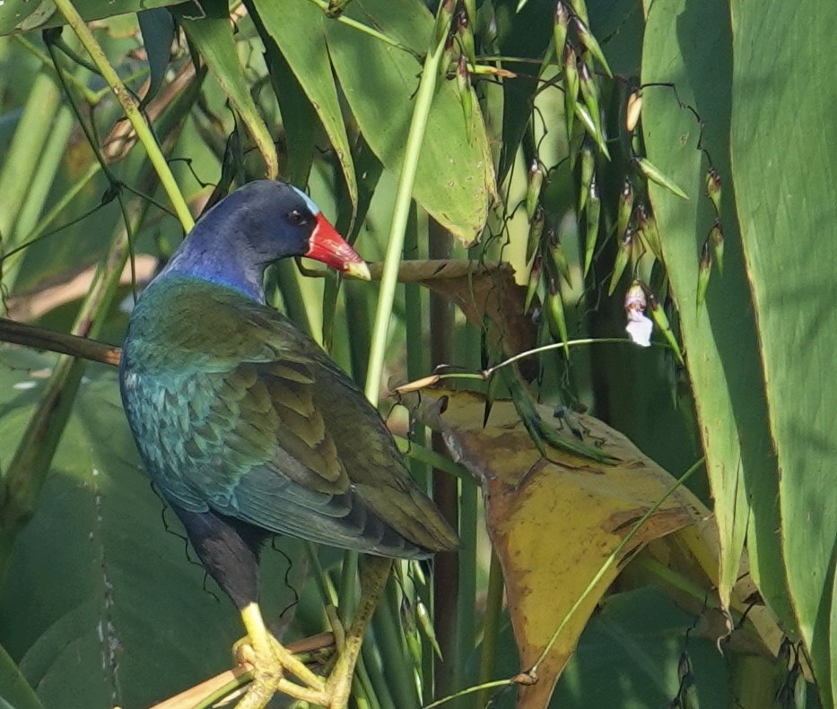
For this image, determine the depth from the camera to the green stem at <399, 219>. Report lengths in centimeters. 84.1cm
